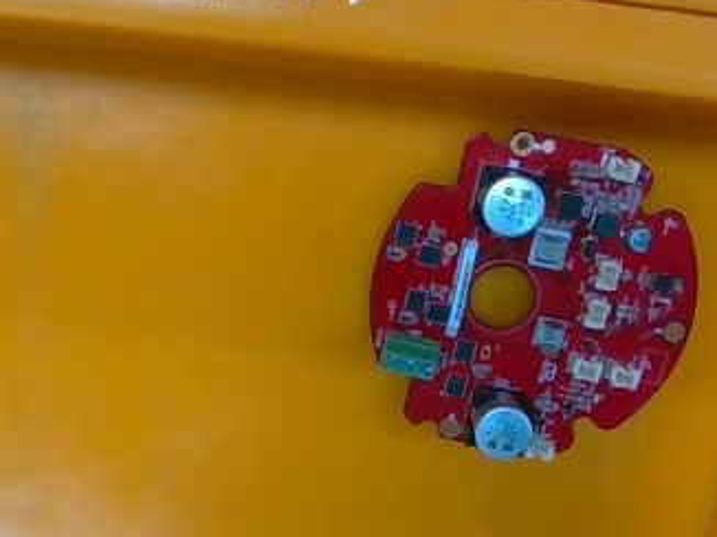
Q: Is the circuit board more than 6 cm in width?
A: Yes
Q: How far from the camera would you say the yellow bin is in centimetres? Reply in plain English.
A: The camera sees the yellow bin at a depth of 23.2 cm.
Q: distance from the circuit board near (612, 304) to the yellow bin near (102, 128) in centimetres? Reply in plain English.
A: Measured point to point, the circuit board near (612, 304) and the yellow bin near (102, 128) are 14.9 cm apart.
